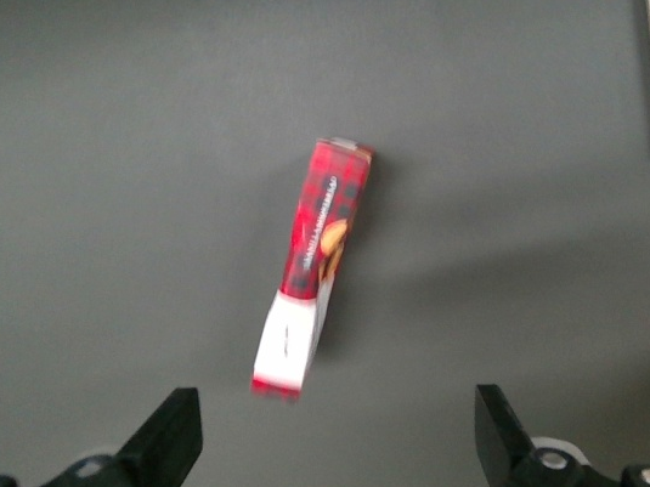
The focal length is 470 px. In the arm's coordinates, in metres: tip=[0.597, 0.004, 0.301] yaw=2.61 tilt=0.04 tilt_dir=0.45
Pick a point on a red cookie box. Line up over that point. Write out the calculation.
Red cookie box: at (318, 264)
Where the gripper would land: (361, 232)
Offset right in the image ≈ -0.027 m
Offset up in the image ≈ -0.003 m
Image right, in the arm's axes = (cos(yaw), sin(yaw)) = (cos(2.61), sin(2.61)) = (-0.862, 0.507)
Image up, in the arm's axes = (-sin(yaw), cos(yaw)) = (-0.507, -0.862)
Move = offset right * image right + offset up * image up = -0.027 * (-0.862, 0.507) + (-0.003) * (-0.507, -0.862) = (0.025, -0.011) m
New position = tip + move = (0.597, 0.004) + (0.025, -0.011) = (0.622, -0.007) m
Distance to move = sqrt(0.025^2 + (-0.011)^2) = 0.027 m
Lined up before moving (within 0.02 m)? 0.027 >= 0.02, so no
